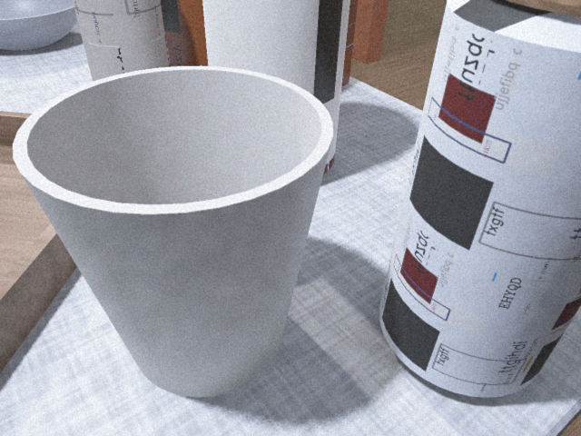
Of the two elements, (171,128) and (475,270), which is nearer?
(475,270)

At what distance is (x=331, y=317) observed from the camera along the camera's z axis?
0.602 feet

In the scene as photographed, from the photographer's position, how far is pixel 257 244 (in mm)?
108

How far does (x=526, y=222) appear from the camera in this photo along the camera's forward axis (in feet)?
0.355

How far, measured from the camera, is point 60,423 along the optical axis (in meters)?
0.147

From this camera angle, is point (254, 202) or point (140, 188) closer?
point (254, 202)

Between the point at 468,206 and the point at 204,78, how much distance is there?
0.094 metres

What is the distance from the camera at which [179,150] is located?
0.165m

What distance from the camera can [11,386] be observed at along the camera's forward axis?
0.156 metres

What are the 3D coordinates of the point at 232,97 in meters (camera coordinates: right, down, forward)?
(-0.020, -0.041, 0.156)

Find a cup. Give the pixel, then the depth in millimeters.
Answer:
(191,258), 102 millimeters

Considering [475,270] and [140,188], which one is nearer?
[475,270]

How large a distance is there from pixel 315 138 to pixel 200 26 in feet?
0.752

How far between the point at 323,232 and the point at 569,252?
12.5cm

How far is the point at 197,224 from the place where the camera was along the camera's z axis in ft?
0.313

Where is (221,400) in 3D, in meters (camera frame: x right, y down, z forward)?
(-0.023, 0.061, 0.155)

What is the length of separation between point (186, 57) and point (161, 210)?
281mm

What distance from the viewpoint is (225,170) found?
170 millimetres
